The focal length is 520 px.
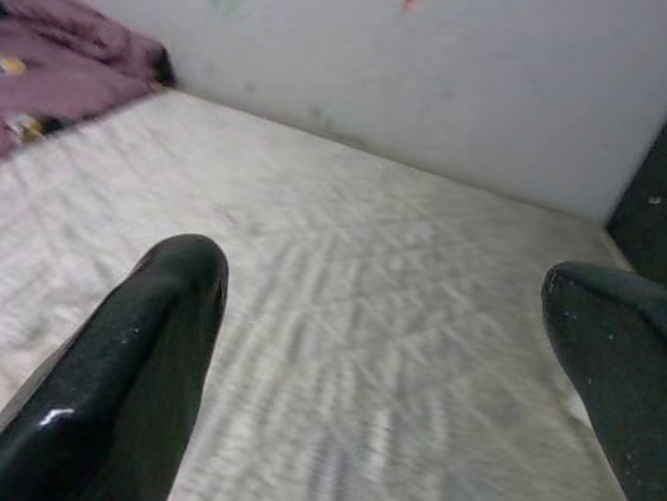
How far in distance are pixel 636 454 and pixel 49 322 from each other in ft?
2.211

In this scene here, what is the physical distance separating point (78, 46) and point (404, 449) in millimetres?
1267

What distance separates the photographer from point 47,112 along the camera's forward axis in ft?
3.367

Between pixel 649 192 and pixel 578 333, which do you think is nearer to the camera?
pixel 578 333

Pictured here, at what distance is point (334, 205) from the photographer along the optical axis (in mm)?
1077

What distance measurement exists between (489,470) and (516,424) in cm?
10.0

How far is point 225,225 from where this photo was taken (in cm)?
89.9

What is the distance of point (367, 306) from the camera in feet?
2.650

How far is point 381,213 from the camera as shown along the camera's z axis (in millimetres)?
1101

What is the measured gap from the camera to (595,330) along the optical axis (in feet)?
0.272

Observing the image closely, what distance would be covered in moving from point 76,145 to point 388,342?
0.717m

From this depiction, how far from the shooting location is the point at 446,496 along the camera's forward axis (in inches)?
21.96

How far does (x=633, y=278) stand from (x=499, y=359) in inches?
29.75

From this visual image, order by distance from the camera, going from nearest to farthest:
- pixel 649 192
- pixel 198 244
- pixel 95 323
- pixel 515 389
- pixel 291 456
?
pixel 95 323
pixel 198 244
pixel 291 456
pixel 515 389
pixel 649 192

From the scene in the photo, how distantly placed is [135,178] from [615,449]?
38.62 inches

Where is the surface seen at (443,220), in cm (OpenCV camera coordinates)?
(25.0, -7.0, 115.3)

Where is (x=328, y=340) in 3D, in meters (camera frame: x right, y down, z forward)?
(-0.007, 0.125, 0.719)

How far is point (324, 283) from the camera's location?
0.830 metres

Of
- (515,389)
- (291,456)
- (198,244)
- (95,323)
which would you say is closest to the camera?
(95,323)

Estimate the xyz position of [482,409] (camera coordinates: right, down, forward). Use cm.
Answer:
(20.2, 21.6, 68.7)

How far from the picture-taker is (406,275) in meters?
0.914

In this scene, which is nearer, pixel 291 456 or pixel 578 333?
pixel 578 333

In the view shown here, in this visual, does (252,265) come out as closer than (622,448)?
No
